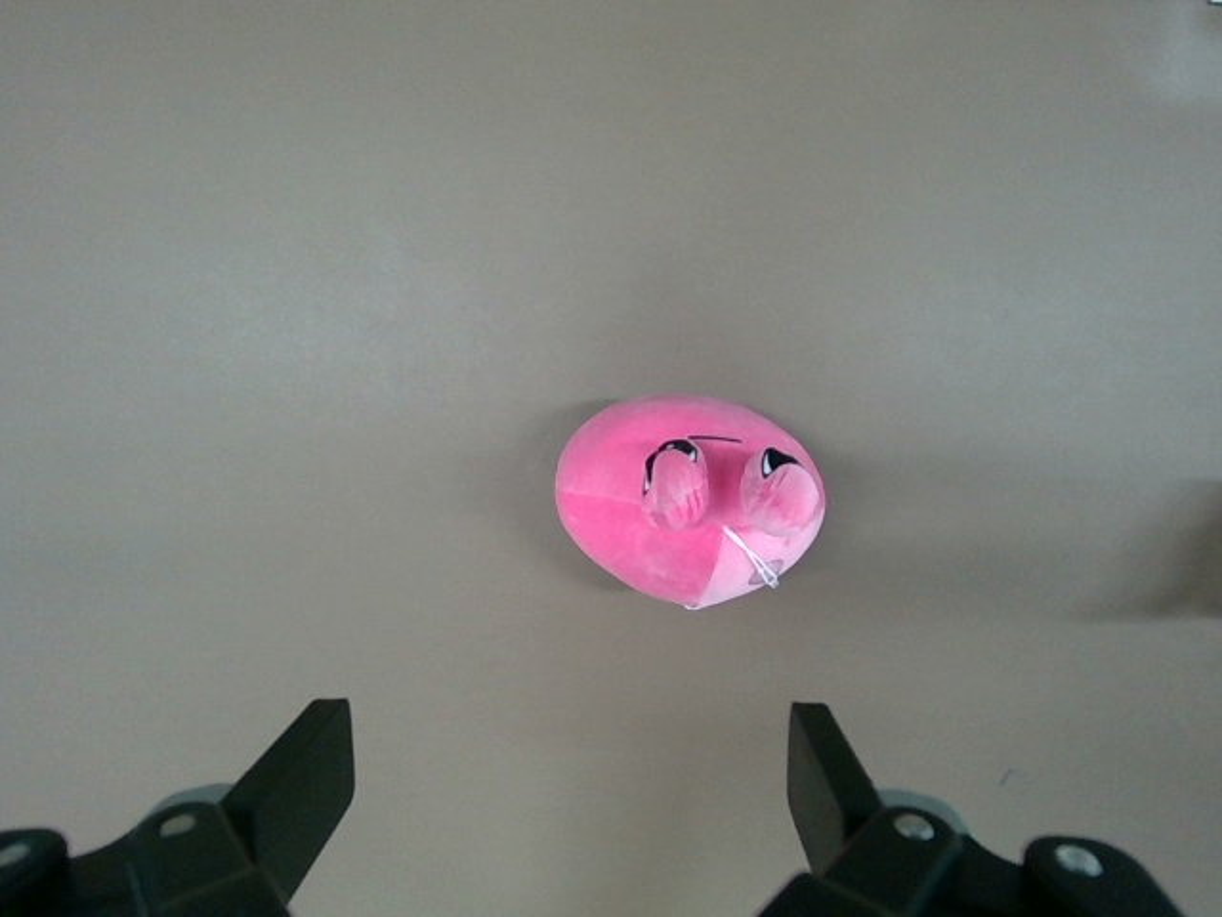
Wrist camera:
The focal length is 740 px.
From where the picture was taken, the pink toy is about 44.4 cm away.
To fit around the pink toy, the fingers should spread 17.2 cm.
